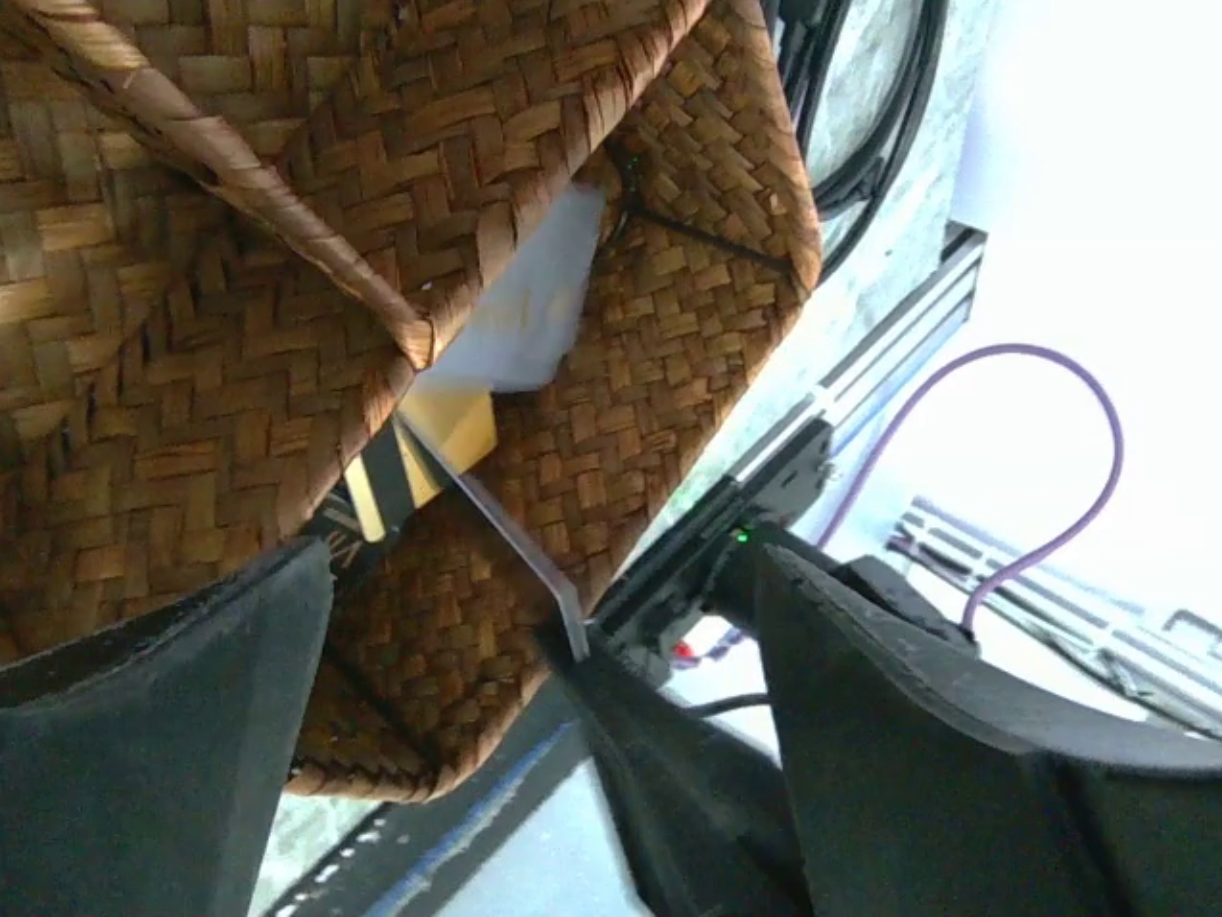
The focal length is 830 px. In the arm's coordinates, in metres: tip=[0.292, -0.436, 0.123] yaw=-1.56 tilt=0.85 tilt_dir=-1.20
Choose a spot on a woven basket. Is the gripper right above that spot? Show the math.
Woven basket: at (93, 365)
Spot straight below the gripper: (245, 358)
Error right in the picture ≈ -0.034 m
Error up in the picture ≈ 0.010 m
Picture right, in the arm's axes = (cos(yaw), sin(yaw)) = (cos(-1.56), sin(-1.56)) = (0.011, -1.000)
Picture up, in the arm's axes = (-sin(yaw), cos(yaw)) = (1.000, 0.011)
Move = error right × picture right + error up × picture up = -0.034 × (0.011, -1.000) + 0.010 × (1.000, 0.011) = (0.010, 0.034) m
Goal = tip + move = (0.292, -0.436) + (0.010, 0.034) = (0.302, -0.402) m
Distance to move = √(0.010² + 0.034²) = 0.035 m
Lined up (within 0.02 m)? 0.035 ≥ 0.02, so no
